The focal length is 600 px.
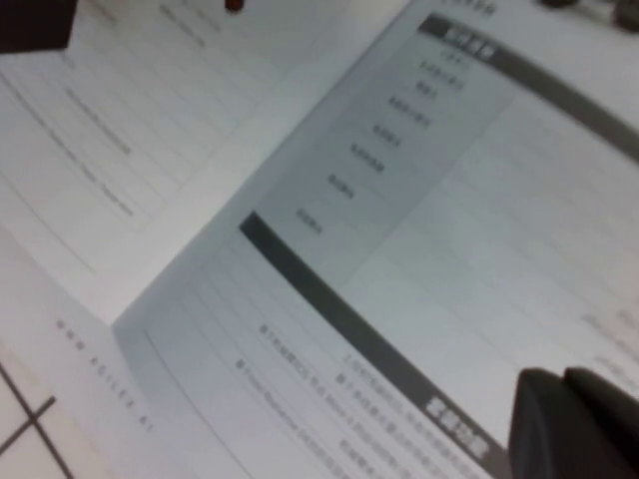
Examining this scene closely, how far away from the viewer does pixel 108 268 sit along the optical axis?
0.23m

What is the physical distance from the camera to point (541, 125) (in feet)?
0.64

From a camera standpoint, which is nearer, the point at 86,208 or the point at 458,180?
the point at 458,180

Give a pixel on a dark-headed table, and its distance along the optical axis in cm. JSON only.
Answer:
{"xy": [349, 319], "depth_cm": 19.7}

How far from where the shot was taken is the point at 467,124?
0.20 m

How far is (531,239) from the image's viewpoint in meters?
0.19

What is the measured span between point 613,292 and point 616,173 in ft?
0.12

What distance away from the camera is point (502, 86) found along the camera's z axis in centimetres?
20.3

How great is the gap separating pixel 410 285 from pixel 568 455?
0.11 meters

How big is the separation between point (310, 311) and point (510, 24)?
12.1 cm

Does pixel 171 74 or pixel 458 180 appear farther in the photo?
pixel 171 74

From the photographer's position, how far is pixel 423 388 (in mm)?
186

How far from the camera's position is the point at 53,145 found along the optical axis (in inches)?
9.84

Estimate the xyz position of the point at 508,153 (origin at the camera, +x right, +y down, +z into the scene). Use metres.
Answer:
(0.061, -0.032, 0.195)

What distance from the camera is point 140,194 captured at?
0.770 ft

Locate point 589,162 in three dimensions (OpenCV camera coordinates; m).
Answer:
(0.083, -0.028, 0.187)

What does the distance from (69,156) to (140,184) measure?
0.04 meters
